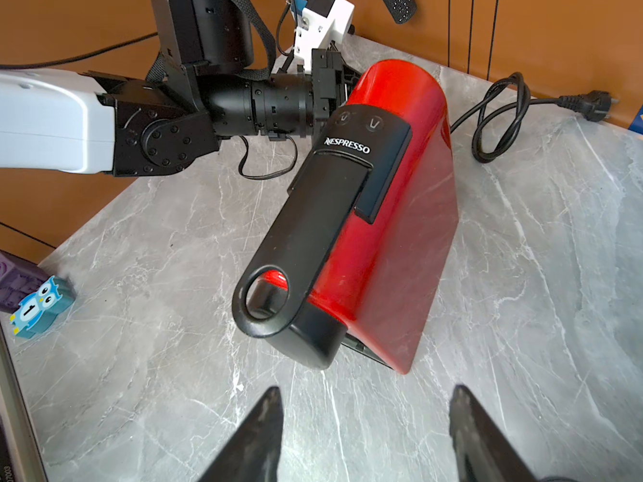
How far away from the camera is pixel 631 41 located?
30.3 centimetres

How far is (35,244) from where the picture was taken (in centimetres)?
59.4

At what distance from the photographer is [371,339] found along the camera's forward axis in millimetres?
203

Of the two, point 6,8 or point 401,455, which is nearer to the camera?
point 401,455

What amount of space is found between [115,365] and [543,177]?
56.4 cm

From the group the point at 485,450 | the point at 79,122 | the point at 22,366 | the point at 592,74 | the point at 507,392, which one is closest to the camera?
the point at 485,450

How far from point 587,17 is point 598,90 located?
91 mm

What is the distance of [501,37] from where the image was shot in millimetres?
411

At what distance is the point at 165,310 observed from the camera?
1.488ft

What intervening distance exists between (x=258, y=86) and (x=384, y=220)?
200 millimetres

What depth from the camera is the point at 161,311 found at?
0.46 m

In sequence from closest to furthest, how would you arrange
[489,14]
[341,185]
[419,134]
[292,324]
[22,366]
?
[292,324] → [341,185] → [419,134] → [489,14] → [22,366]

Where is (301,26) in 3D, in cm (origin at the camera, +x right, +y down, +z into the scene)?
(-2.0, -21.2, 33.6)

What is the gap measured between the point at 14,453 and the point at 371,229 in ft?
1.64

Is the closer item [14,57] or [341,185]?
[341,185]

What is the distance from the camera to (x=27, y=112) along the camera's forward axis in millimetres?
228

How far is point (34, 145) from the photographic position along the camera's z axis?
0.24m

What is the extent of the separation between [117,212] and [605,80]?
28.80 inches

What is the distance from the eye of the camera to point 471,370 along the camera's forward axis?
11.94 inches

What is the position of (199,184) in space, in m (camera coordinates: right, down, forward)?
(-0.188, -0.086, 0.542)

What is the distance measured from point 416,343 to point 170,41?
32.5 centimetres

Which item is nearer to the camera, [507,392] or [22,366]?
[507,392]

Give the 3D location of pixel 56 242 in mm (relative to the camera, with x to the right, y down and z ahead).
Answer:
(-432, 0, 608)
